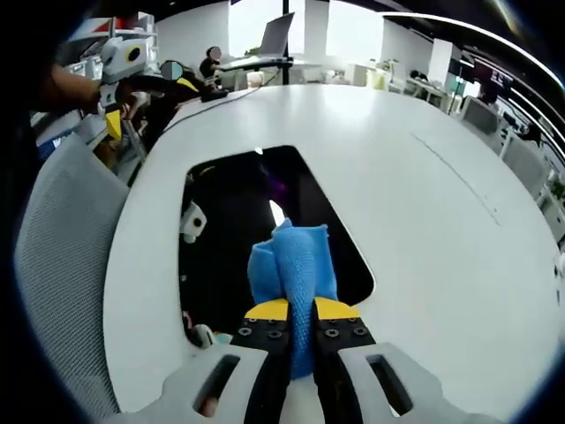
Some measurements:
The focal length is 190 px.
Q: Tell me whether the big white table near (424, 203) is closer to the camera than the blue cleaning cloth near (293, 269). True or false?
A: False
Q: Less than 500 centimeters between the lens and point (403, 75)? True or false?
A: True
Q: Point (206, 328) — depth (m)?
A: Maybe 0.110 meters.
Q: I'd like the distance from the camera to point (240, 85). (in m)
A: Estimated at 1.706 meters.
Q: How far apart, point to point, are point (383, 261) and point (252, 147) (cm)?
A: About 23.7 centimeters apart.
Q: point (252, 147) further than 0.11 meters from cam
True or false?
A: True
